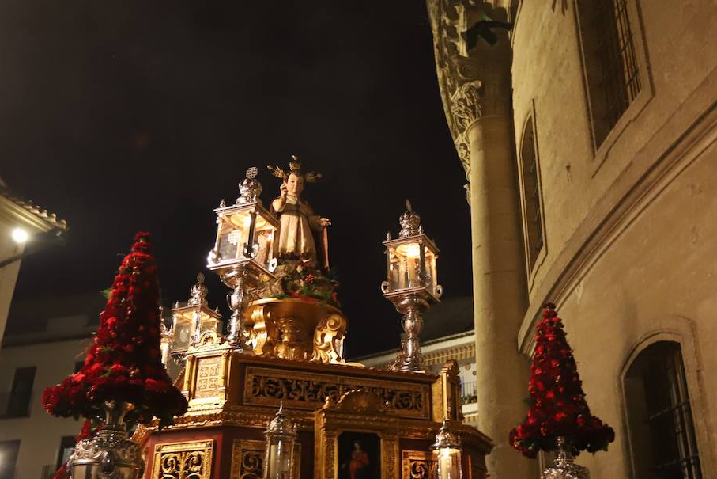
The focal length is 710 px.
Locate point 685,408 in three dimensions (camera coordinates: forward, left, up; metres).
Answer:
(6.77, -3.27, -1.68)

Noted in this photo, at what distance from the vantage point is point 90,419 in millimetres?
4601

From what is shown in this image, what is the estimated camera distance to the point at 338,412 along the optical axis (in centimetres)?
555

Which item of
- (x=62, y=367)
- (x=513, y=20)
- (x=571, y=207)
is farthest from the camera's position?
(x=62, y=367)

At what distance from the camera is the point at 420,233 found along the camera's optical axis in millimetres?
7808

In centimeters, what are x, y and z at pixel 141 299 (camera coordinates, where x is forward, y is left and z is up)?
(466, 139, -39)

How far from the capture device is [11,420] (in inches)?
1024

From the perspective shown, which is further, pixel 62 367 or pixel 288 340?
pixel 62 367

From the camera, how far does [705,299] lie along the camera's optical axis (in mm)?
5994

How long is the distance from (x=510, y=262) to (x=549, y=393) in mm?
8476

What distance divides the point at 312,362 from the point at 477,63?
36.6 ft

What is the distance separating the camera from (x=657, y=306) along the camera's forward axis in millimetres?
6898

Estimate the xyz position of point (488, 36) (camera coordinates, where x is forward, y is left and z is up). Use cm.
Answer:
(1532, -283, 439)

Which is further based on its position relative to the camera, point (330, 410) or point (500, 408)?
point (500, 408)

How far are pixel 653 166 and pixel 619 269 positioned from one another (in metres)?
1.47

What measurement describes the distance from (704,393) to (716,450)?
1.59 ft

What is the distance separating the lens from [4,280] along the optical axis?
47.4ft

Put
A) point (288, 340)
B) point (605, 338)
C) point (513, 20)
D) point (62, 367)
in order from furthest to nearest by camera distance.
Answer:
point (62, 367), point (513, 20), point (605, 338), point (288, 340)

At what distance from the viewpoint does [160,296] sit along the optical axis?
4803 mm

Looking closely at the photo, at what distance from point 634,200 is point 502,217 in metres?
6.48

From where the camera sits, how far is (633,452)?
7.32m

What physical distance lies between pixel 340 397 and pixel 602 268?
4283 millimetres

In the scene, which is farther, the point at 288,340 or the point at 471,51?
the point at 471,51
